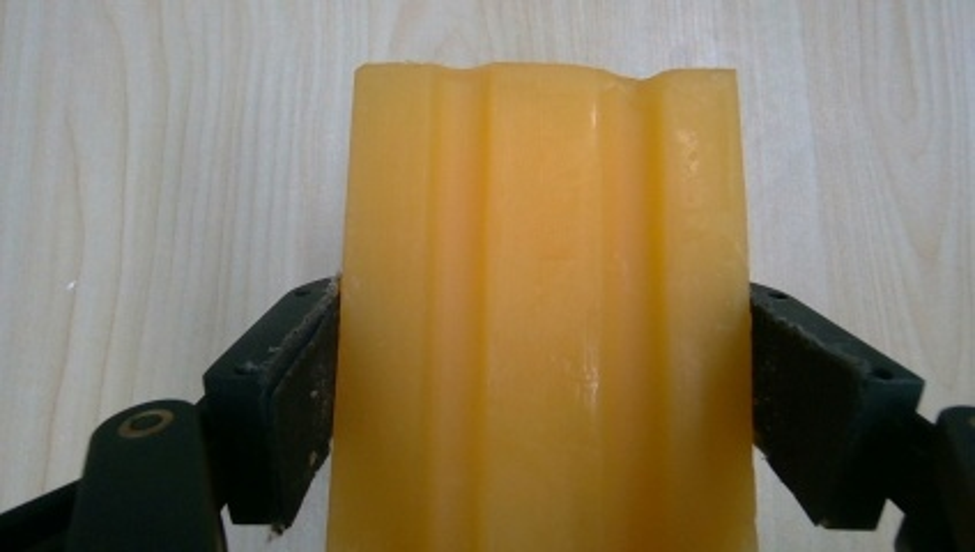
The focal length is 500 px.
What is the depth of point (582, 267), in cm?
7.4
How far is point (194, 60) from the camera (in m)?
0.186
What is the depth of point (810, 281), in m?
0.173
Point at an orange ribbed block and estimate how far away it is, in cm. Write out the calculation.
Position in the image: (543, 403)
Edges: (343, 308), (748, 308)
Span in pixels = 748 - 343 = 405 px
Real span ≈ 6.2 cm
Distance = focal length * real span / span in pixels = 500 * 6.2 / 405 = 7.7 cm
